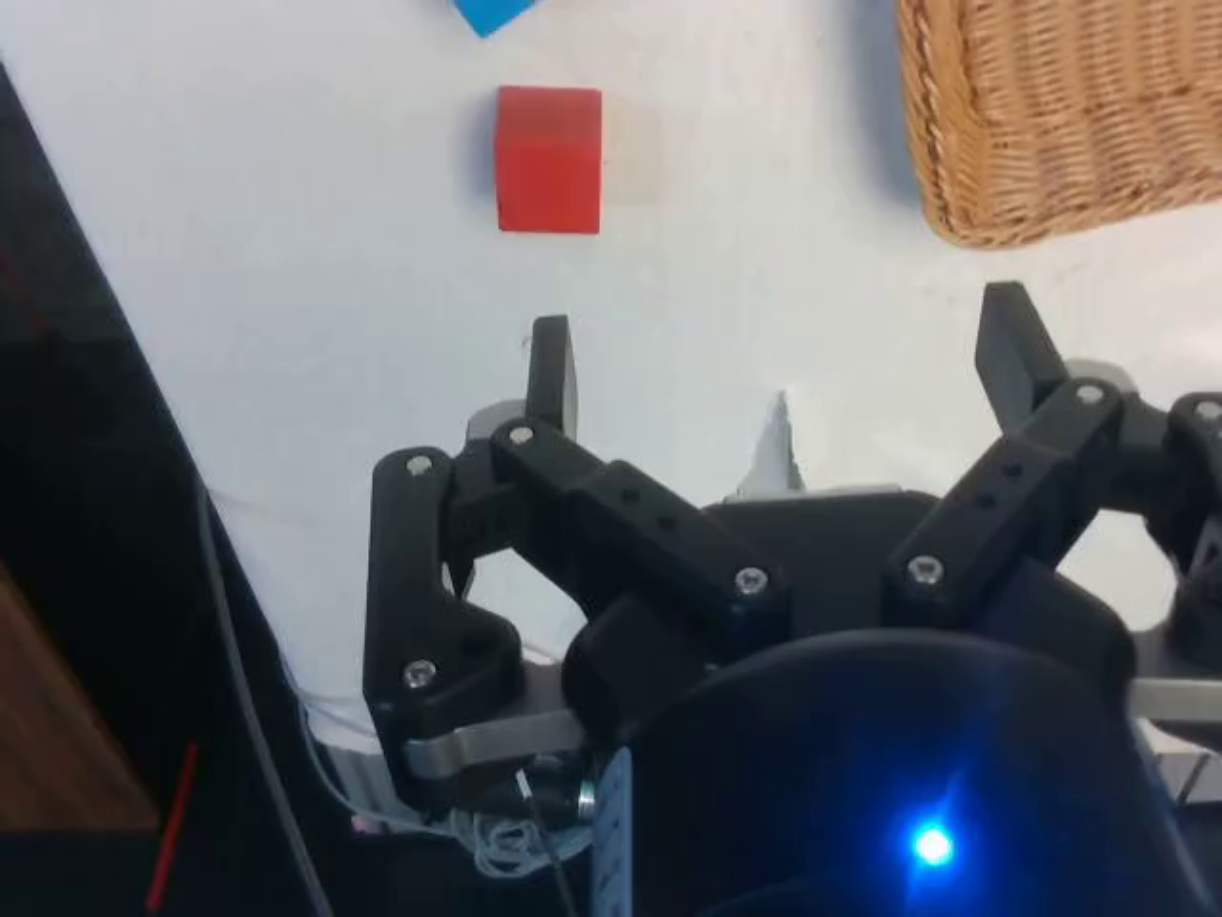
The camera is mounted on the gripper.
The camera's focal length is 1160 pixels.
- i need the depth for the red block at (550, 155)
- 0.529 meters.
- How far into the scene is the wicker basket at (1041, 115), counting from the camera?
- 0.555 meters.
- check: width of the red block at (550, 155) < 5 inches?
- Yes.
